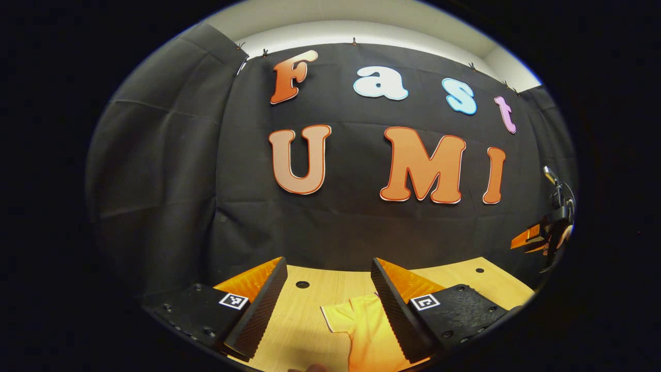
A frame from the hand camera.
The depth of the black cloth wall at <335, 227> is 67 cm.
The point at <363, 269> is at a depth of 68 cm.
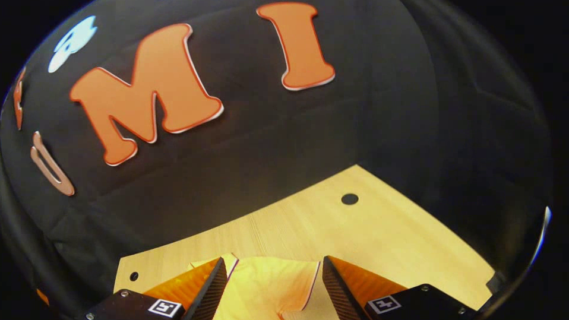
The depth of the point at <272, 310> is 28 cm.
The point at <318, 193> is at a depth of 61 cm.
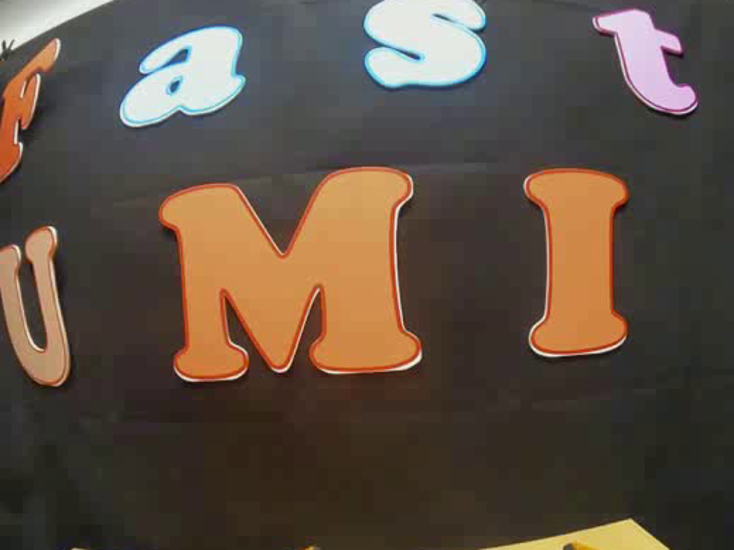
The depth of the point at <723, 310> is 58 cm.
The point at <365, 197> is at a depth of 61 cm.
